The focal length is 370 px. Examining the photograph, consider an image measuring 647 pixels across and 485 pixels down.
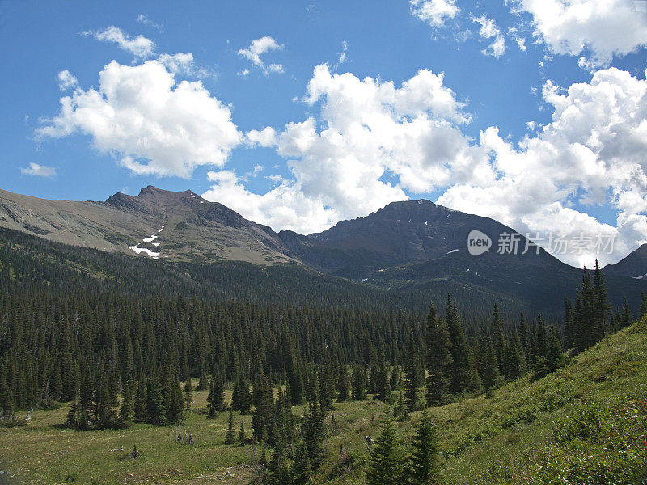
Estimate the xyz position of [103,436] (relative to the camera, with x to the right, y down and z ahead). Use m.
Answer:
(-37.19, 32.94, 61.97)

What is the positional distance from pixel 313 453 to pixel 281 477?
4053 mm

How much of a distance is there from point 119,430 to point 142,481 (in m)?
36.8

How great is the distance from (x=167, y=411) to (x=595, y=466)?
8051cm

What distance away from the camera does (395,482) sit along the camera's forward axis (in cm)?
1931

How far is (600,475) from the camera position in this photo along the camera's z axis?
10312mm

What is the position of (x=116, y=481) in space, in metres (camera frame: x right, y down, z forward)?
(-21.94, 25.37, 38.84)

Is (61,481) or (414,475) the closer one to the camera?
(414,475)

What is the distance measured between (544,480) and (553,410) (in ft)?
36.3

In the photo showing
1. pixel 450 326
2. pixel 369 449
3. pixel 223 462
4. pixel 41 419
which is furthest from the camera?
pixel 41 419

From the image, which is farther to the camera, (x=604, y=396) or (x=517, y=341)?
(x=517, y=341)

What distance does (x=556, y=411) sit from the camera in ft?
64.4

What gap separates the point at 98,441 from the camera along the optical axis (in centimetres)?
5769

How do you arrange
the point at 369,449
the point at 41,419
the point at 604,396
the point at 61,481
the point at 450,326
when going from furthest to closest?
1. the point at 41,419
2. the point at 450,326
3. the point at 61,481
4. the point at 369,449
5. the point at 604,396

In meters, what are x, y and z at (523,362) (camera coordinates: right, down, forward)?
(34.78, 20.87, 63.56)

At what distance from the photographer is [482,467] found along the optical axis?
1691 cm

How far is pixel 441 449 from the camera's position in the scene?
23.9 meters

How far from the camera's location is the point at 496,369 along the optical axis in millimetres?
60375

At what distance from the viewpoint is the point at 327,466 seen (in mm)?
32156

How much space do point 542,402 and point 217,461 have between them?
133 ft

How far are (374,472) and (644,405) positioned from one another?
13023 mm

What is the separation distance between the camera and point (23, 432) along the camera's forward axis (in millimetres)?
63844
